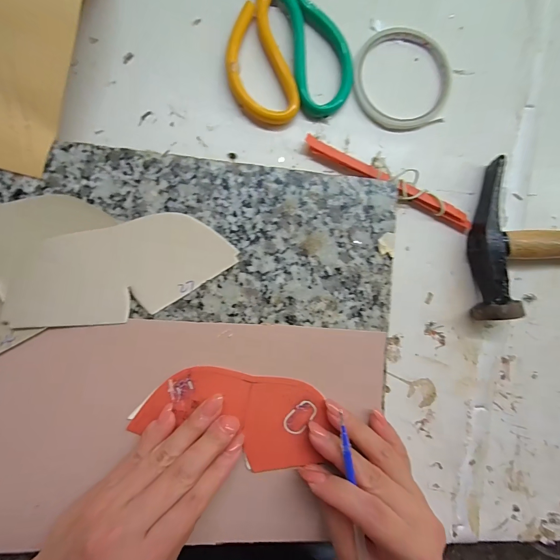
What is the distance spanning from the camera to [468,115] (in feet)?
0.930

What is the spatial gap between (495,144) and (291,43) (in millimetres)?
203

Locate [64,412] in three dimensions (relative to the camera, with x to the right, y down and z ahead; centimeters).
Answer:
(-22.6, 13.9, 32.8)

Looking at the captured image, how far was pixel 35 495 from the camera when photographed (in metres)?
0.307

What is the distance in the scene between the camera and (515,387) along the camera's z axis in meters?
0.287

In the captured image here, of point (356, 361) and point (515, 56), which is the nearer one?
point (356, 361)

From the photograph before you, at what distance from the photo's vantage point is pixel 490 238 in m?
0.258

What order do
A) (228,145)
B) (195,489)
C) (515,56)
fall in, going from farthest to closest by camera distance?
(515,56) > (228,145) > (195,489)

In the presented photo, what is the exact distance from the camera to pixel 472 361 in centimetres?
27.9

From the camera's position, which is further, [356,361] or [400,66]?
[400,66]

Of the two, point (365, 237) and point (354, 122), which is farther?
point (354, 122)

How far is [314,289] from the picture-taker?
0.786 ft

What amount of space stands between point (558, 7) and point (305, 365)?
0.411 metres

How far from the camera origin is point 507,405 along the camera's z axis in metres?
0.286

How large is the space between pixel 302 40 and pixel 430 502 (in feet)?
1.337

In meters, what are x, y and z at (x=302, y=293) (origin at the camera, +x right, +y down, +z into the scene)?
(0.017, 0.010, 0.238)

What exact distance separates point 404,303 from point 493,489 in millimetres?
188

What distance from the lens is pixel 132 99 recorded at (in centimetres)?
24.9

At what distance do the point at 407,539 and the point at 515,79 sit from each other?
0.383 meters

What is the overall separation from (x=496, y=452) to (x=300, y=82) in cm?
36.7

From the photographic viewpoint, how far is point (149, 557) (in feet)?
0.551

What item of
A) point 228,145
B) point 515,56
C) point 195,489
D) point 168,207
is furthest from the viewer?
point 515,56

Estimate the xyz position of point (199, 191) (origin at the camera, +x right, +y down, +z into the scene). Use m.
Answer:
(-0.060, -0.065, 0.230)
